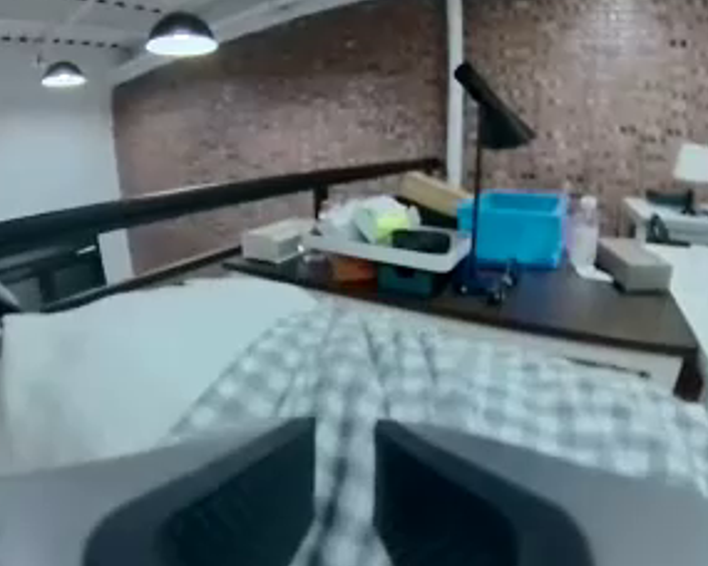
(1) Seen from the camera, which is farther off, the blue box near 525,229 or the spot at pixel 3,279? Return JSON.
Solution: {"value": "spot at pixel 3,279"}
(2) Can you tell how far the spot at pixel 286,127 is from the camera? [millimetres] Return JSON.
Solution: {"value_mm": 3564}
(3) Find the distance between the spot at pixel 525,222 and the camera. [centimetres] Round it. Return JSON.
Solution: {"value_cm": 96}
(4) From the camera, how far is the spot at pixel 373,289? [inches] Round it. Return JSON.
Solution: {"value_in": 35}
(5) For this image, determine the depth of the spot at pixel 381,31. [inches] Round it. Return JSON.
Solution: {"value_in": 109}
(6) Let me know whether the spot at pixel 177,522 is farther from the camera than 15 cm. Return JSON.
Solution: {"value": false}
